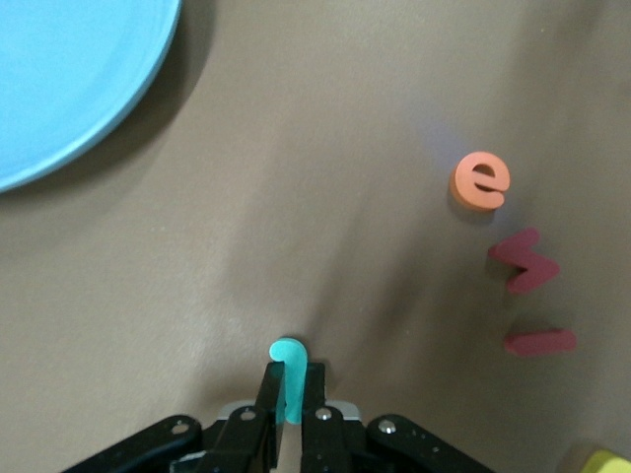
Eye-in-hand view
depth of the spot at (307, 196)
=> around 17.6 centimetres
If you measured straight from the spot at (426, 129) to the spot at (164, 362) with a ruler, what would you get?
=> around 15.9 centimetres
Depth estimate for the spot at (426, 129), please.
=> around 18.2 centimetres
